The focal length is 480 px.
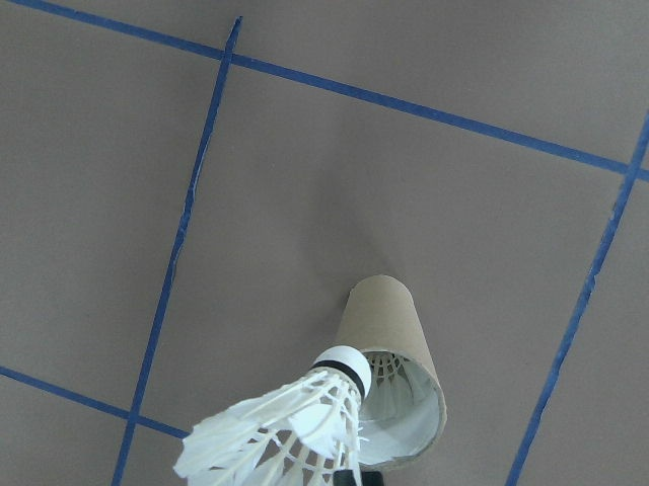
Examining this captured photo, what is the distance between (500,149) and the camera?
43.3cm

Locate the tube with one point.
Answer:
[390,324]

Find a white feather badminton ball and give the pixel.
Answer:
(295, 430)

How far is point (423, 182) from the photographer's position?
44.4 cm

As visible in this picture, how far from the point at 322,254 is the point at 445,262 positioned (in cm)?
11.6

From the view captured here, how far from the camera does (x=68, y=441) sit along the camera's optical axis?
0.514 m

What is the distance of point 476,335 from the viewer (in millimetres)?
454

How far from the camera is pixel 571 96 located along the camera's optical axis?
42.2 centimetres

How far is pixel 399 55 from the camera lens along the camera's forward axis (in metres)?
0.435

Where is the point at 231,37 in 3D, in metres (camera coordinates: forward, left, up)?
(0.449, 0.087, 0.202)

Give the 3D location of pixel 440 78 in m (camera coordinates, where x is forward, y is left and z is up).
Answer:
(0.432, -0.106, 0.158)

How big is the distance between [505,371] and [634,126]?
24.8 cm

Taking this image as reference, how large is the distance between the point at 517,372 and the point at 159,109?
16.80 inches

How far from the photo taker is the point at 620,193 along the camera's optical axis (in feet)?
1.399

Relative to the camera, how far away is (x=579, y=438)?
0.454 meters

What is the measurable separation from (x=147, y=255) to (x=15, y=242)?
143 mm

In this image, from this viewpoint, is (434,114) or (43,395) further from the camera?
(43,395)
